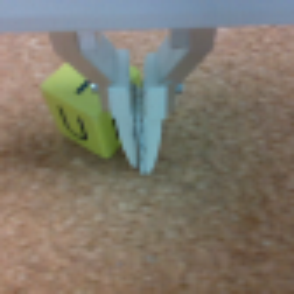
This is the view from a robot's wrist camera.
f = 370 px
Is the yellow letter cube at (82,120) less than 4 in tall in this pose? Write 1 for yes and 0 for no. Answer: 1
